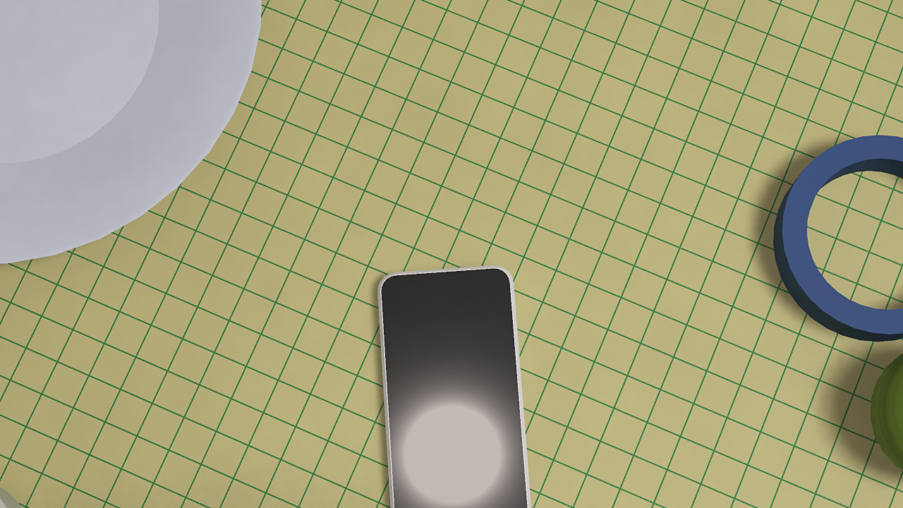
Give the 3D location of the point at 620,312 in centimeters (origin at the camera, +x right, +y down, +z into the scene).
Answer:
(8.5, 2.9, 77.5)

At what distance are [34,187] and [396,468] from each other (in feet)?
0.768

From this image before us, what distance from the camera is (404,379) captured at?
0.762 metres

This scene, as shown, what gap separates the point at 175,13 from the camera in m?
0.806

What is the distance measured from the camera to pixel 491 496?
0.750 m

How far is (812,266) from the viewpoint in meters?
0.754

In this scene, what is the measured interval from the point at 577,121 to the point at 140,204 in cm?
22.6

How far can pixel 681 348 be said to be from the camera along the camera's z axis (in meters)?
0.771

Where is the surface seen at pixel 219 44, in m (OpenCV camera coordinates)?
(-0.119, -0.107, 0.791)

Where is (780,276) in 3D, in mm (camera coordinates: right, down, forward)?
(166, 12, 777)

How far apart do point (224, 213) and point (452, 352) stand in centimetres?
13.8

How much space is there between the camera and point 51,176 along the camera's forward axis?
788 millimetres

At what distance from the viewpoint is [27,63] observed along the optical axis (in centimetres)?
80.4

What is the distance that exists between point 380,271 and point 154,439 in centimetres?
14.0

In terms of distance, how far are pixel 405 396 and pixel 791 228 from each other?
207 millimetres

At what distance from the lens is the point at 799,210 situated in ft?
2.492

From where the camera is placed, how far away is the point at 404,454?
75.5cm
